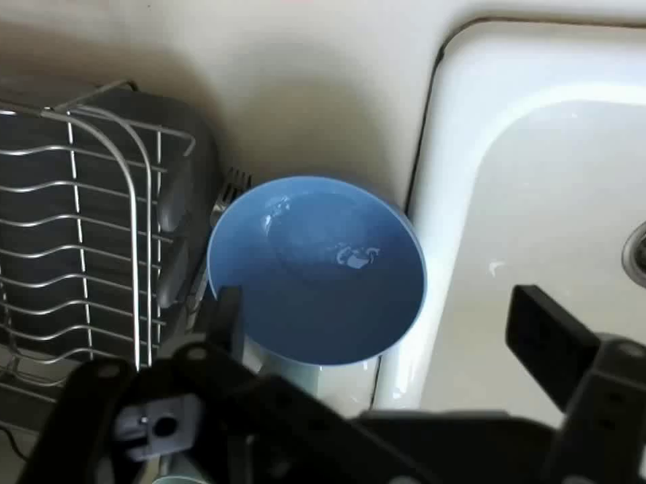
> Tell me how far into the scene the desk at 307,121 sits, measured from the camera. I need it in cm.
38.7 centimeters
> How much distance separates the camera from the sink at 556,188, in cm?
57.4 centimeters
> Work out which of the blue bowl at 321,269 and the point at 125,386 is closer to the camera.
the point at 125,386
> which one closer to camera, the point at 401,348 or the point at 245,219?
the point at 245,219
> Depth estimate for the point at 525,434, please. I need it in cm.
9.3 centimeters
> How far does the point at 591,203 lie from the point of view of this shot, in cm?
58.1 centimeters
> Give me the range from the camera to the point at 555,338. I need it in cm.
13.9 centimeters
> What's the camera depth reading for the point at 533,96, in cm?
35.2 centimeters
